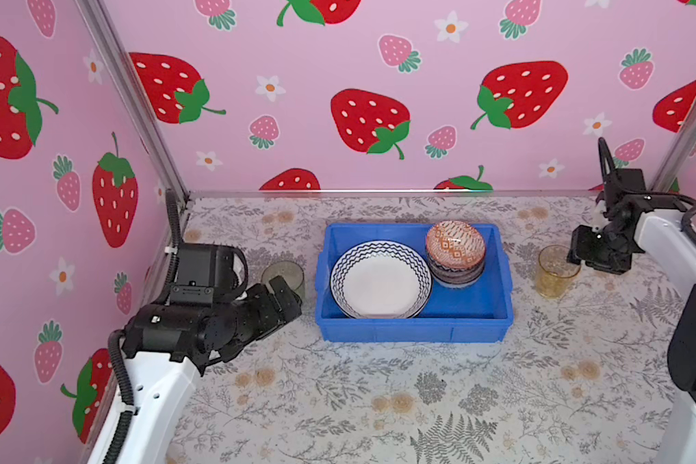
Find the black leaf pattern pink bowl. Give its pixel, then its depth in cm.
(459, 283), 99.4 cm
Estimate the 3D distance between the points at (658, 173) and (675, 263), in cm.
70.1
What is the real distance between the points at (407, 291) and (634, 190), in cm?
46.2
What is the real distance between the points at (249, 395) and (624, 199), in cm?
72.3
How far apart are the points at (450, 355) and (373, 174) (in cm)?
49.8
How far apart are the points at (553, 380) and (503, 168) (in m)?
0.532
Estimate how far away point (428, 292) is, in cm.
100.4
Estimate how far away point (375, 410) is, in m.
0.902
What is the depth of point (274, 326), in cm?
67.5
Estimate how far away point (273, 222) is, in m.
1.191
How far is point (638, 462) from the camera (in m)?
0.841
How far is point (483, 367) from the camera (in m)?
0.953
